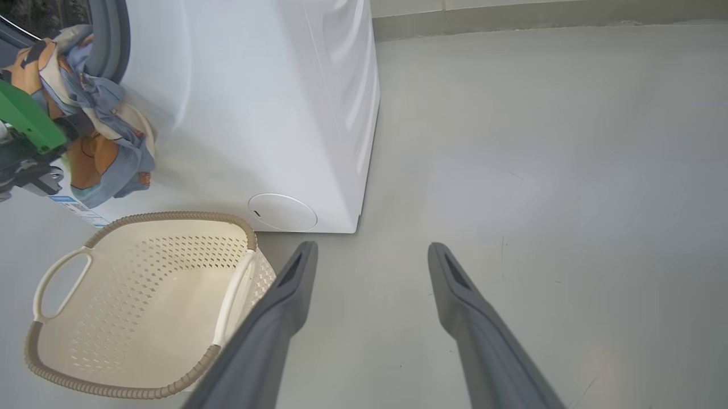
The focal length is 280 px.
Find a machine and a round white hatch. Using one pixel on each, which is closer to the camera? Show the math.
Machine: at (256, 113), depth ≈ 29.5 cm
Round white hatch: at (283, 212), depth ≈ 44.4 cm
Comparison: 29.5 < 44.4
Closer: machine
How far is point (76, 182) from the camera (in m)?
0.298
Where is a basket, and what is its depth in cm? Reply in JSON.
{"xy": [170, 217], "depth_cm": 40.6}
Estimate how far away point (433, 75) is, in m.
0.774
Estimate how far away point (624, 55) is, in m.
0.706
